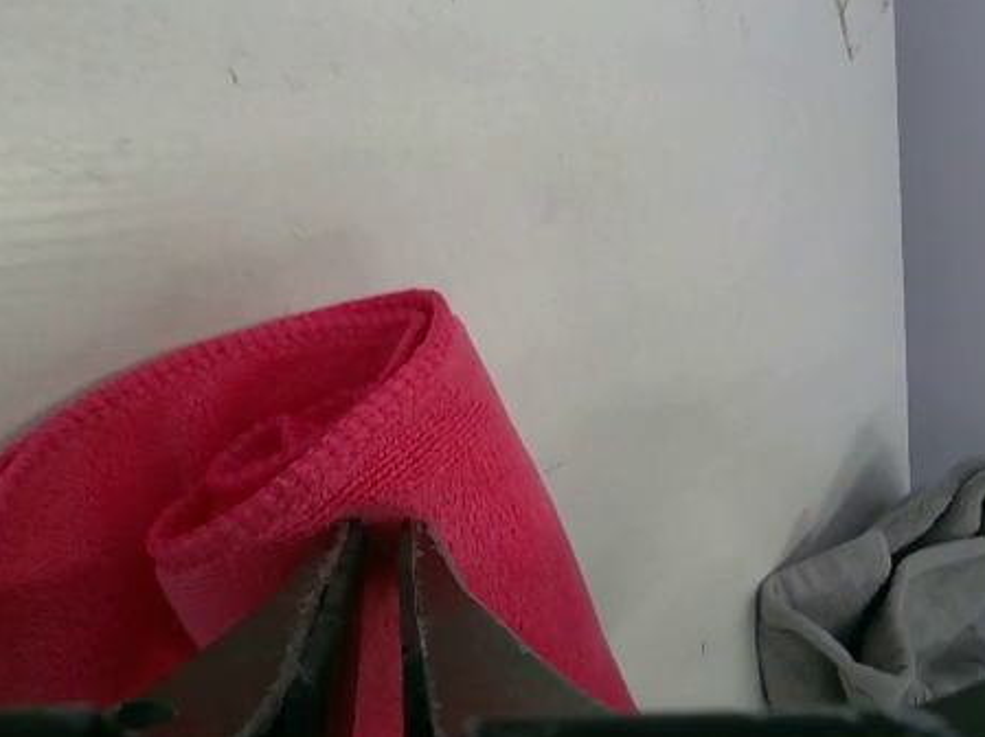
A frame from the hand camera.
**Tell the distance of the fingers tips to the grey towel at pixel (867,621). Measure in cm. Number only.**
36.6

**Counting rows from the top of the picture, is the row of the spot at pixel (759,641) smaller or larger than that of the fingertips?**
larger

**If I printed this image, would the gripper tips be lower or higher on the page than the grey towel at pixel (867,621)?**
higher

